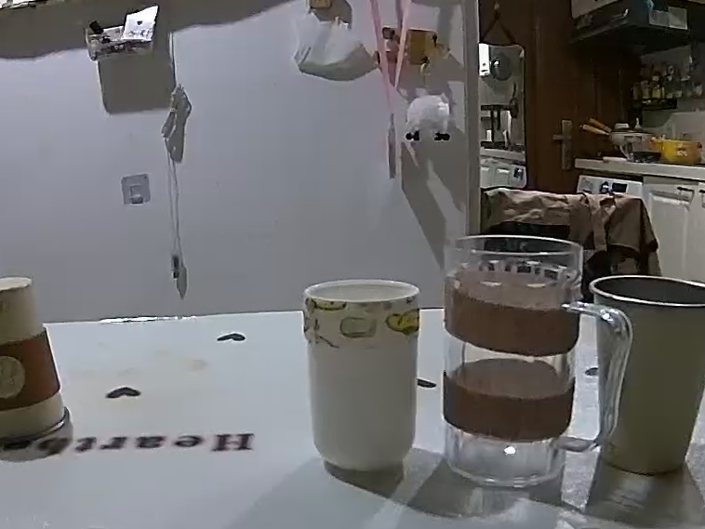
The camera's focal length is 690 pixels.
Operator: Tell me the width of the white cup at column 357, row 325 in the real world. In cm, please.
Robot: 5.8 centimetres
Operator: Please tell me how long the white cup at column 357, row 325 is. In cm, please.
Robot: 10.7 centimetres
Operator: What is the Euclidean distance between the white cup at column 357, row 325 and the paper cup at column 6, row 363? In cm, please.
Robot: 24.2 centimetres
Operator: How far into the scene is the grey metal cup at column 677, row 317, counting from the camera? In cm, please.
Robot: 32.8 centimetres
